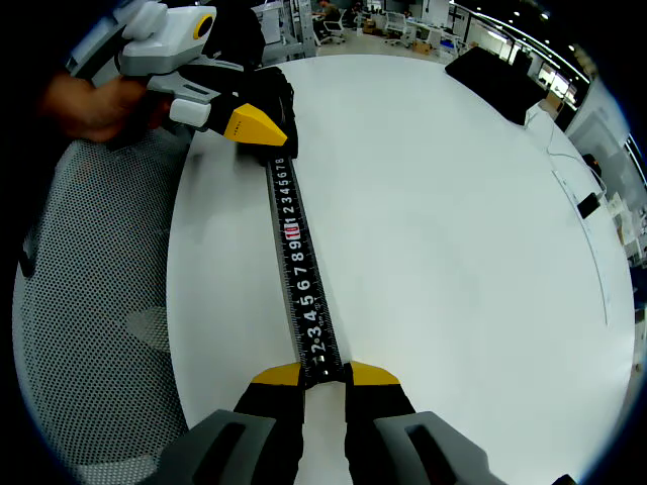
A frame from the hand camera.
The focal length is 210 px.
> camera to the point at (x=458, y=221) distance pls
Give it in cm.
About 15.8 centimetres.
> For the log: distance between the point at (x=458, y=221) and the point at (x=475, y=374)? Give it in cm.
About 12.7 centimetres.
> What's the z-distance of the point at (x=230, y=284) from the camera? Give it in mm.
About 149 millimetres.
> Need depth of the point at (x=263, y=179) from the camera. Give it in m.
About 0.184 metres.
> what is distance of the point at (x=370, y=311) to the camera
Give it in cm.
About 13.7 centimetres.
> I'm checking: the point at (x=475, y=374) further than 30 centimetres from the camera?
No.
